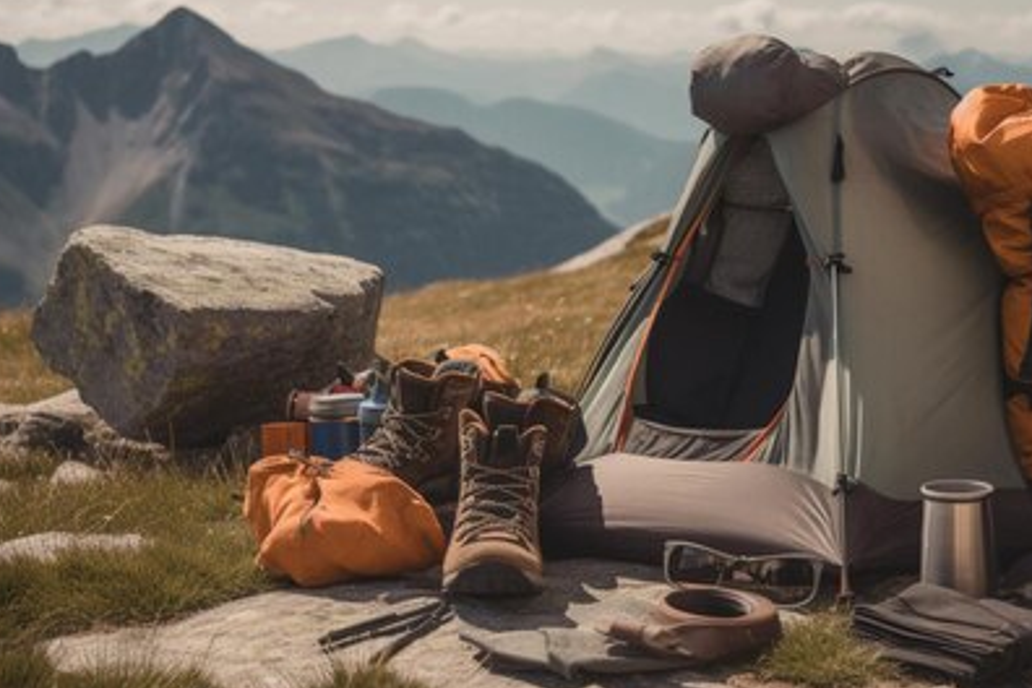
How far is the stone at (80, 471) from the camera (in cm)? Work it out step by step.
Edge pixels: (51, 474), (104, 474)
Real size ≈ 35.2 cm
Apparent size = 104 − 51 = 53 px
Focal length ≈ 1260 px
Distance from the camera = focal length × real size ÷ apparent size = 1260 × 35.2 ÷ 53 = 836.8 cm
